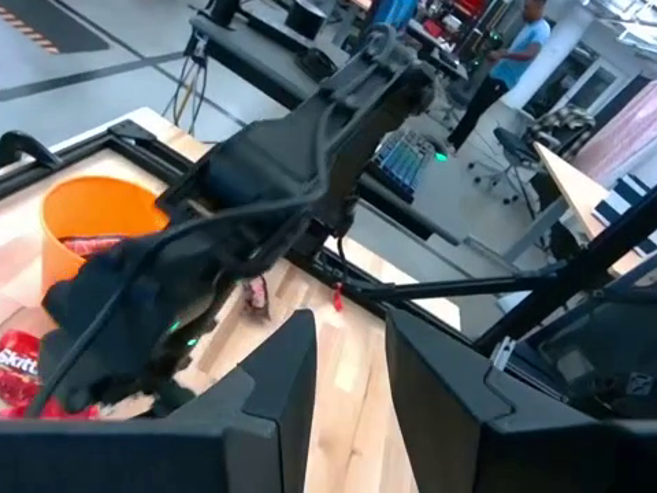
> depth from camera for the spot at (108, 354)
23.8cm
> What distance is the spot at (602, 70) from the camera at?
483.4cm
> Could you tell me how far apart the spot at (602, 70) and the spot at (127, 206) really are?
566.0cm
> which is nearer, the spot at (8, 78) or the spot at (127, 206)
the spot at (127, 206)
> Which has the larger depth value, the spot at (424, 455) or the spot at (88, 210)?
the spot at (88, 210)
> Estimate how far the spot at (88, 210) lies from the spot at (108, 354) in the physical scene.
32.3cm
> Find the depth of the spot at (255, 66).
103.4cm
